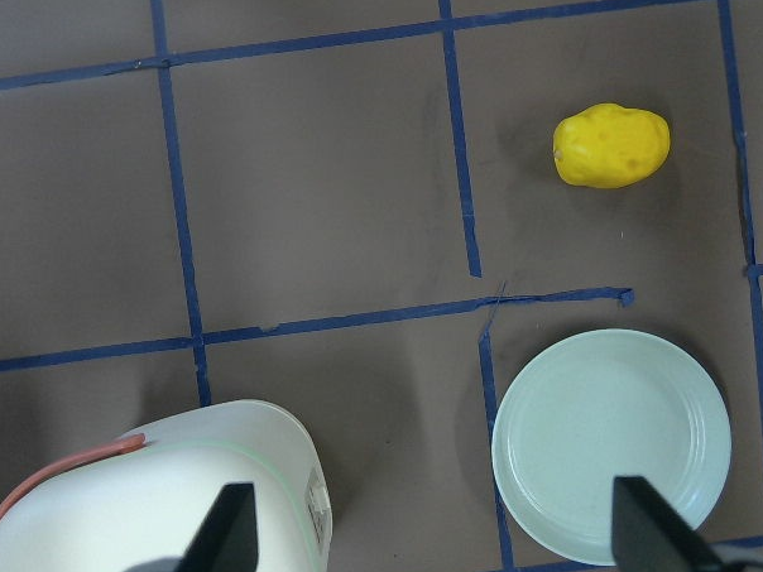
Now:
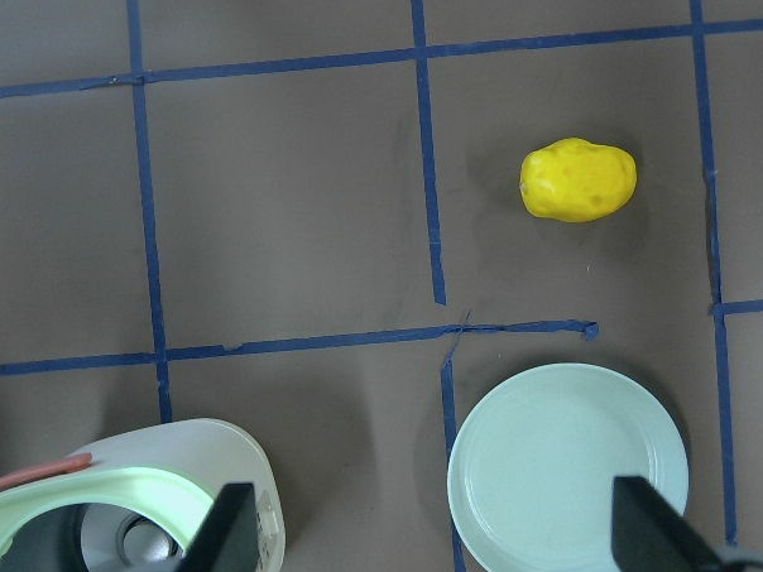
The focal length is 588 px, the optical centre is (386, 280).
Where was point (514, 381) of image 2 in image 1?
[554, 351]
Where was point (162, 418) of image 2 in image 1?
[201, 402]
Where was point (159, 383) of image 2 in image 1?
[197, 367]
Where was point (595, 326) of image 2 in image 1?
[631, 292]
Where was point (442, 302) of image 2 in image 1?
[478, 274]
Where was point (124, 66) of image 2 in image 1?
[148, 49]
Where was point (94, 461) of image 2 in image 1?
[147, 441]
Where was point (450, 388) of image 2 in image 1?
[489, 360]
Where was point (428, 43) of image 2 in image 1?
[454, 15]
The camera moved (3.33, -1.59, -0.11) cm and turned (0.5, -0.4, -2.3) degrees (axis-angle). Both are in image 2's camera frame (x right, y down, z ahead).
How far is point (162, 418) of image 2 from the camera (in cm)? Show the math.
Match in image 1: (201, 402)
Lens distortion: small
With the camera's turn undone = (201, 402) rotated by (-0.5, 0.4, 2.3) degrees = (200, 400)
Parallax in x = 200 - 162 = 38 px
Pixels from centre = 200 - 386 = -186 px
Depth = (focal length · move right - pixels from centre · move ahead) / parallax = (588 · 3.33 - (-186) · (-0.11)) / 38 = (1958.04 - 20.46) / 38 = 1937.58 / 38 = 51.0 cm
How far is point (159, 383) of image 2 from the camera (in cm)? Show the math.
Match in image 1: (197, 367)
Lens distortion: small
With the camera's turn undone = (197, 367) rotated by (-0.5, 0.4, 2.3) degrees = (198, 364)
Parallax in x = 198 - 159 = 39 px
Pixels from centre = 198 - 386 = -188 px
Depth = (focal length · move right - pixels from centre · move ahead) / parallax = (588 · 3.33 - (-188) · (-0.11)) / 39 = (1958.04 - 20.68) / 39 = 1937.36 / 39 = 49.7 cm
